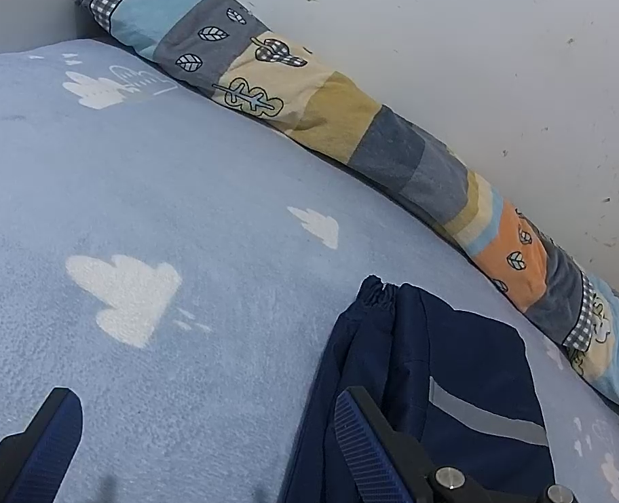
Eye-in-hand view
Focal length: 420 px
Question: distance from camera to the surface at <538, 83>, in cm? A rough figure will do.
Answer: about 105 cm

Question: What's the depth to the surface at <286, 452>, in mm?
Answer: about 253 mm

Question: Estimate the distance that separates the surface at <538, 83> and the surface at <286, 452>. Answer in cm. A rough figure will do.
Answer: about 125 cm

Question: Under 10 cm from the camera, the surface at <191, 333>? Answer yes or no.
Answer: no

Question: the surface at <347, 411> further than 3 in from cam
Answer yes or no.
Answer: yes

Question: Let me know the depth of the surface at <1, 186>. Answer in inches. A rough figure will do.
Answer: about 11 in

